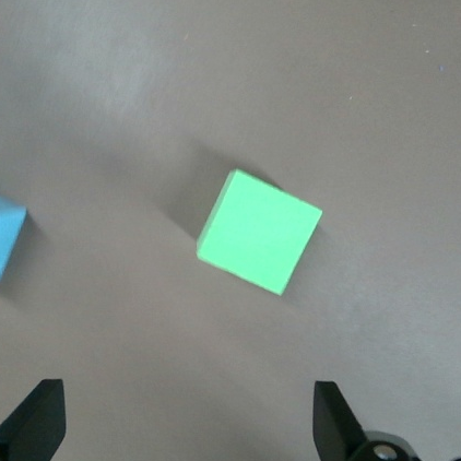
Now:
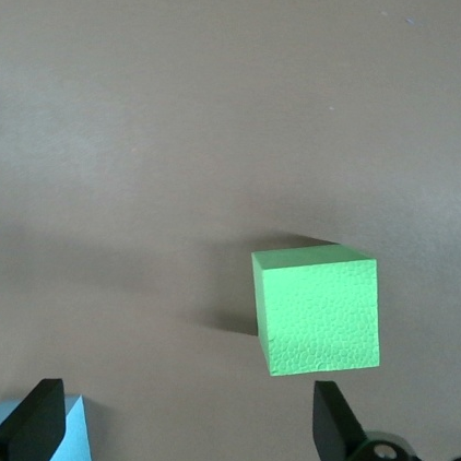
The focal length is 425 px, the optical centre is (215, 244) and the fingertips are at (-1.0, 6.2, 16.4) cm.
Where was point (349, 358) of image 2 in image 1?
[262, 276]
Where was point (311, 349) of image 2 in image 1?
[239, 253]
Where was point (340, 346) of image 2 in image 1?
[260, 263]
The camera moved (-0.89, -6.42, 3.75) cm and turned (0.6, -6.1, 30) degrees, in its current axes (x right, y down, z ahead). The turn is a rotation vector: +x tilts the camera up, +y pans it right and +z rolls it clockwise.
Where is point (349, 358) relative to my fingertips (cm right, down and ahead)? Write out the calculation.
Same point in image 1: (262, 276)
Lens distortion: small
With the camera's turn undone = (262, 276) rotated by (-0.6, 6.1, -30) degrees = (318, 241)
Parallax in y = 241 - 358 = -117 px
Pixels from centre = 241 - 244 = -3 px
Depth = (focal length × move down - pixels from centre × move ahead) / parallax = (425 × (-6.42) - (-3) × 3.75) / (-117) = (-2728.5 - (-11.25)) / (-117) = -2717.25 / (-117) = 23.2 cm
Right of the camera = (x - centre x) × depth / focal length = (349 - 215) × 23.2 / 425 = 7.3 cm
Down from the camera = (y - centre y) × depth / focal length = (358 - 244) × 23.2 / 425 = 6.2 cm
Offset = (right, down, depth) - fingertips = (7.3, 6.2, 23.2) - (-1.0, 6.2, 16.4) = (8.3, 0.0, 6.8) cm
Would the fingertips close on that exact spot? no
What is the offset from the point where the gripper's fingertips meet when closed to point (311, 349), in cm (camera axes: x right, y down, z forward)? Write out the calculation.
Same point in image 1: (239, 253)
Lens distortion: small
With the camera's turn undone = (239, 253) rotated by (-0.6, 6.1, -30) degrees = (285, 232)
Parallax in y = 232 - 349 = -117 px
Pixels from centre = 232 - 244 = -12 px
Depth = (focal length × move down - pixels from centre × move ahead) / parallax = (425 × (-6.42) - (-12) × 3.75) / (-117) = (-2728.5 - (-45)) / (-117) = -2683.5 / (-117) = 22.9 cm
Right of the camera = (x - centre x) × depth / focal length = (311 - 215) × 22.9 / 425 = 5.2 cm
Down from the camera = (y - centre y) × depth / focal length = (349 - 244) × 22.9 / 425 = 5.7 cm
Offset = (right, down, depth) - fingertips = (5.2, 5.7, 22.9) - (-1.0, 6.2, 16.4) = (6.2, -0.5, 6.5) cm
Would the fingertips close on that exact spot? no
